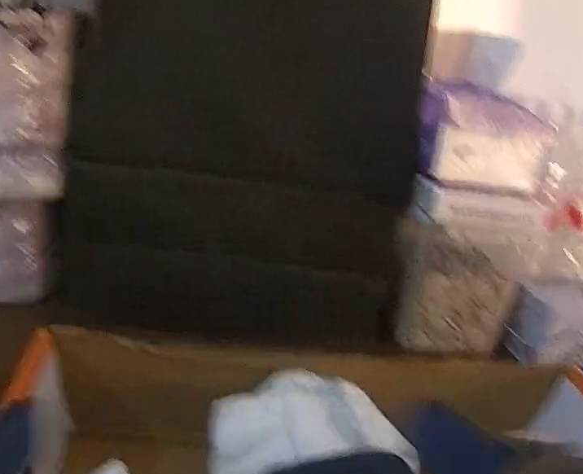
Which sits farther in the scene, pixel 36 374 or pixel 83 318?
pixel 83 318

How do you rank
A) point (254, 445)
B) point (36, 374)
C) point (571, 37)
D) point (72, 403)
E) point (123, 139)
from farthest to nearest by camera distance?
point (571, 37)
point (123, 139)
point (72, 403)
point (254, 445)
point (36, 374)

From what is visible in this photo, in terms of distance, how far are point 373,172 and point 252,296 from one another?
0.137 meters

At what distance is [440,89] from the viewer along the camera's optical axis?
43.9cm

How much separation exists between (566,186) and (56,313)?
49.5 centimetres

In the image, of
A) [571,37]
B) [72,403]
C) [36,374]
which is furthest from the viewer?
[571,37]

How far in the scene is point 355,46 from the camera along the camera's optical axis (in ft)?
1.411

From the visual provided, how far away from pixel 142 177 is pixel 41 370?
0.204 meters

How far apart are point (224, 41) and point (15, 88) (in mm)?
159

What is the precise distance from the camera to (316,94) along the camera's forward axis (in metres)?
0.441

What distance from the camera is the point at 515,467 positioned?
9.2 centimetres

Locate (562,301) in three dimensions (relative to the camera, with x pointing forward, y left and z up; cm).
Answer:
(51.0, -24.6, -5.6)

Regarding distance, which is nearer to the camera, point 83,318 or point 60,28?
point 60,28

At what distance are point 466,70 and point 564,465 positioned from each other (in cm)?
44.4

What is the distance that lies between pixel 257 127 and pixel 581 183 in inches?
13.71

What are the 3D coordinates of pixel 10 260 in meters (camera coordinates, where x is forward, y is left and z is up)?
(0.463, 0.231, -0.018)

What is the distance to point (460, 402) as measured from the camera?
361 mm

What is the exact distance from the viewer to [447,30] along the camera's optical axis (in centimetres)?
52.1

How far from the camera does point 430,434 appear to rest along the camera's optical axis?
12.7 centimetres

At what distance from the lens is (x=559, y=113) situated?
0.557 metres

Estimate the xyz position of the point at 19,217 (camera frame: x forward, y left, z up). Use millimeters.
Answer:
(456, 218, 17)

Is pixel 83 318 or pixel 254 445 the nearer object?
pixel 254 445

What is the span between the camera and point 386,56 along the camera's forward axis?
1.417 ft
